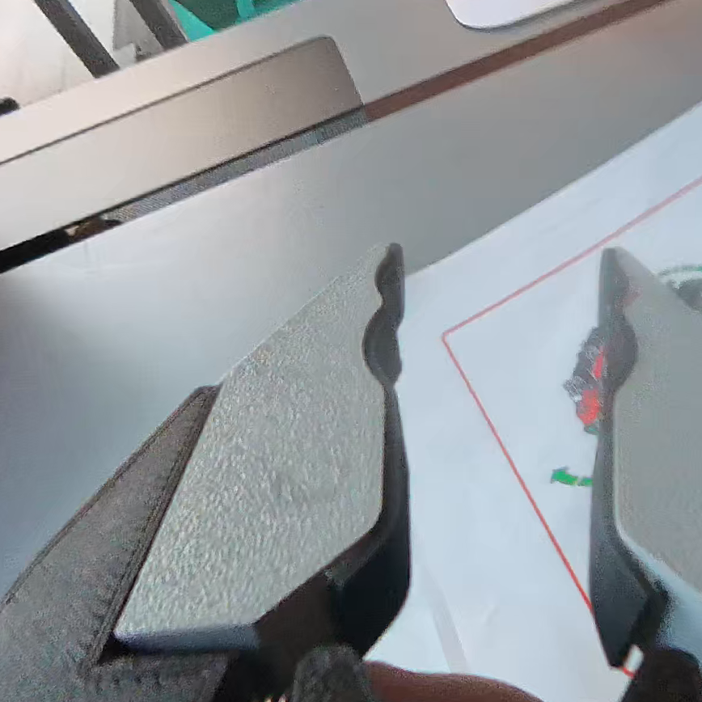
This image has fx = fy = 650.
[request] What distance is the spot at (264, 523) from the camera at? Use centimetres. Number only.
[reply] 7.9
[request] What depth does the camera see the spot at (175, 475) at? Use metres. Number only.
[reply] 0.087
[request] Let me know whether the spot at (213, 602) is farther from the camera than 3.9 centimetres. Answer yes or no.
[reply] yes
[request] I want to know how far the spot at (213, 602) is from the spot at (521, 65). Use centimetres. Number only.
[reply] 34.1
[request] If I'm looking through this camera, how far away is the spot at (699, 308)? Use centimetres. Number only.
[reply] 20.2
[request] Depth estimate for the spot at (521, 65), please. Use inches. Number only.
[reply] 13.3
